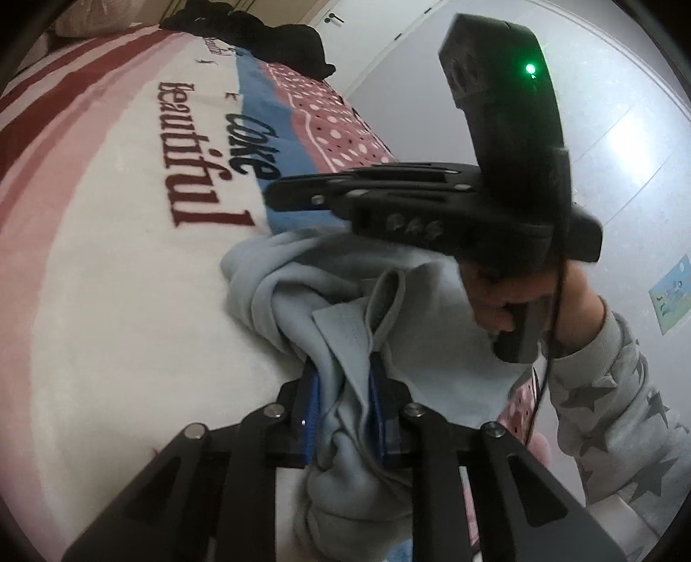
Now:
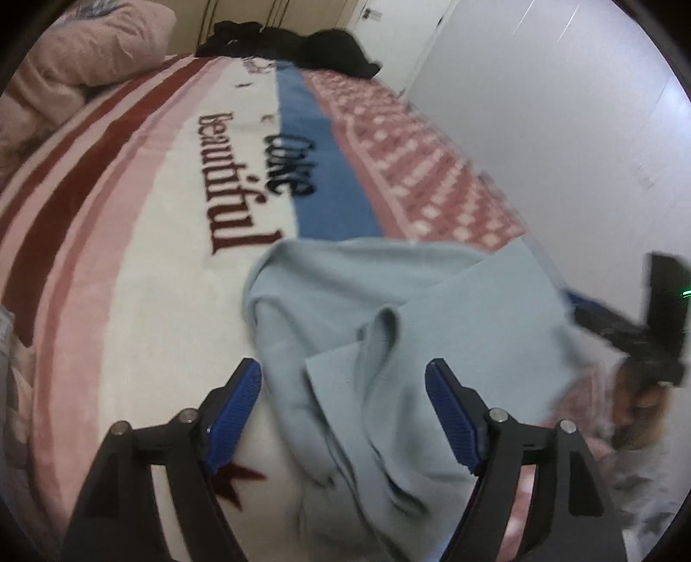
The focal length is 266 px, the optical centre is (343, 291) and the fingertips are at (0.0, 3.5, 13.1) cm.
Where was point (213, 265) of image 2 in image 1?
[176, 243]
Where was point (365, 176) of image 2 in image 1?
[325, 169]
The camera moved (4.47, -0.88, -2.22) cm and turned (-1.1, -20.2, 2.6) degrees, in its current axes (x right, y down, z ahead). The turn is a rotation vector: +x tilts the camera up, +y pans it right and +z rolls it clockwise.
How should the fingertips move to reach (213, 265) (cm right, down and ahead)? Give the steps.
Match in image 1: (176, 243)
Lens distortion: too large to triangulate
Estimated depth ≈ 17.1 cm
Right of the camera ≈ -9.2 cm
Down from the camera ≈ -1.8 cm
Offset = (right, down, depth) - fingertips = (-9.2, -1.8, 17.1) - (0.0, 3.5, 13.1) = (-9.2, -5.3, 4.0) cm
If I closed now, would that point be between the fingertips? no
